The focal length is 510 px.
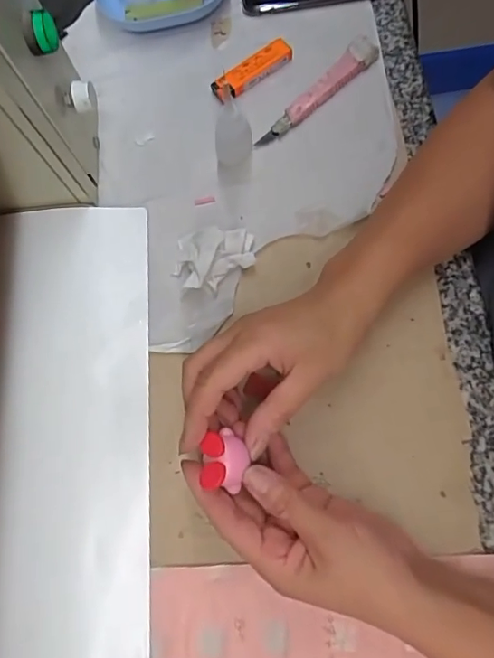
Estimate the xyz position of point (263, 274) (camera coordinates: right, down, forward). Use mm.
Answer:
(13, -46, 416)

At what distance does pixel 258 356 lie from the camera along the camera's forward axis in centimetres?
31.7

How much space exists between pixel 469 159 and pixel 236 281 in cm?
19.1

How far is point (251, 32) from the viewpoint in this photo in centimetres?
46.9

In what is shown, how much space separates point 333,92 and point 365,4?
0.112 m

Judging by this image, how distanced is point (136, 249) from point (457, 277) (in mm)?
259

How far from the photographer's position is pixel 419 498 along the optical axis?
378 millimetres

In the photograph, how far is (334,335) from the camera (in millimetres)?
333

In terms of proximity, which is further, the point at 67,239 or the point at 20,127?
the point at 67,239

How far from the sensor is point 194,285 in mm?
401

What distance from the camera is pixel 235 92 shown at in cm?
45.2

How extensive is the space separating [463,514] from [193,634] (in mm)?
196

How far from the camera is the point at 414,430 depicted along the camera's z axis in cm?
38.8

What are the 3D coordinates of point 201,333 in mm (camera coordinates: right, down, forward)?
(-36, 2, 399)

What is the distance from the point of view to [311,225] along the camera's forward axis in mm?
419

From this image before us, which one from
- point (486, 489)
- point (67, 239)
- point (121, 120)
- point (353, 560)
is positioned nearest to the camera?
point (353, 560)

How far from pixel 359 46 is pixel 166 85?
184 millimetres

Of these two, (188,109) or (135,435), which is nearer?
(135,435)

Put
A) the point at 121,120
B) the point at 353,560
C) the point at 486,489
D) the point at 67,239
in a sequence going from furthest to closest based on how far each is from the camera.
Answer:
the point at 121,120 → the point at 67,239 → the point at 486,489 → the point at 353,560

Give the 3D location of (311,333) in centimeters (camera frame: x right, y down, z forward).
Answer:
(3.9, 0.1, 32.5)

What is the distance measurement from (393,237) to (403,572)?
0.659ft

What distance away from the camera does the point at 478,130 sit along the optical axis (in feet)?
1.173
